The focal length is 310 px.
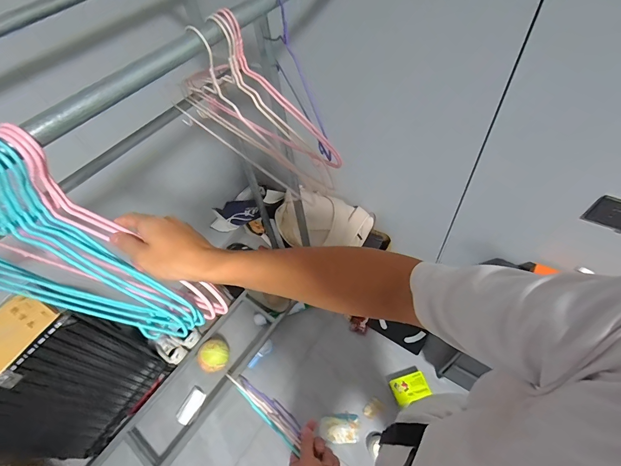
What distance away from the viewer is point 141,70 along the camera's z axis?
1.394 feet

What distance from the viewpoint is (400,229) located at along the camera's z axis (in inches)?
57.14

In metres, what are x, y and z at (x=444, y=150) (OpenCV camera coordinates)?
(0.416, -0.254, 0.973)

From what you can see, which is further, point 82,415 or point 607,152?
point 82,415

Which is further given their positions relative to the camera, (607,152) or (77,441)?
(77,441)

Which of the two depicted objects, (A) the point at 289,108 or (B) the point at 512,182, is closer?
(A) the point at 289,108

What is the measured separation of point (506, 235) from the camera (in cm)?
115.0

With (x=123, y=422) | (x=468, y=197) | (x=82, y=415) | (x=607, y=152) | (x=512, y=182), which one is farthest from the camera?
(x=123, y=422)

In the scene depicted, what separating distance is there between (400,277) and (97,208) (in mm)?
1468

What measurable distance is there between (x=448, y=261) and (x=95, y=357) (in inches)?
57.96

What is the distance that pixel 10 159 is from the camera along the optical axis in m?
0.351

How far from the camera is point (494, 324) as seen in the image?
0.256 meters

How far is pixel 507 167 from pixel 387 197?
1.510ft

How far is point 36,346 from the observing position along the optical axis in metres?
0.984

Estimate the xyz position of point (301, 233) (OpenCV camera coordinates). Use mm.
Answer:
(-40, 1, 1447)

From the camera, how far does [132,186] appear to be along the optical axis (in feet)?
4.792

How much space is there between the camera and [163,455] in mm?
1369

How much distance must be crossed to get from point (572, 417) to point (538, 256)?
3.778 feet

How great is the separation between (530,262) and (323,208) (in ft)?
2.703

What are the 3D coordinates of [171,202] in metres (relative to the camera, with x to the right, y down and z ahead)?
(-0.719, -0.160, 1.620)

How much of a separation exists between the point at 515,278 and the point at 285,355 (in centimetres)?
148.4

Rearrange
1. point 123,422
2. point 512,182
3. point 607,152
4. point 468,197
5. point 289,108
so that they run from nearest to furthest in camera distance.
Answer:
1. point 289,108
2. point 607,152
3. point 512,182
4. point 468,197
5. point 123,422

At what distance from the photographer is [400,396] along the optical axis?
134.8 cm
